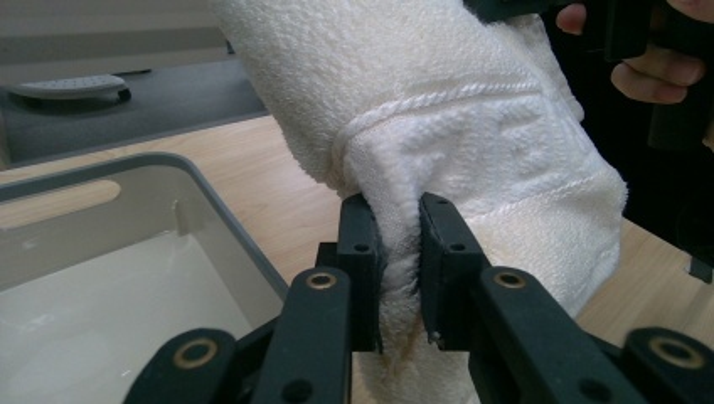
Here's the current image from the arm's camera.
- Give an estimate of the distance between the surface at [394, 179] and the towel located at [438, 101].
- around 2.9 cm
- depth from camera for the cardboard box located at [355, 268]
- not in frame
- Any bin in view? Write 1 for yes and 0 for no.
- 1
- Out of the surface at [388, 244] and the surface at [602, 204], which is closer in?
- the surface at [388, 244]
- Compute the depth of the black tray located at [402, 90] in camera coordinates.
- not in the image
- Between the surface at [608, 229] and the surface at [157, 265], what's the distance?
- around 33.5 cm
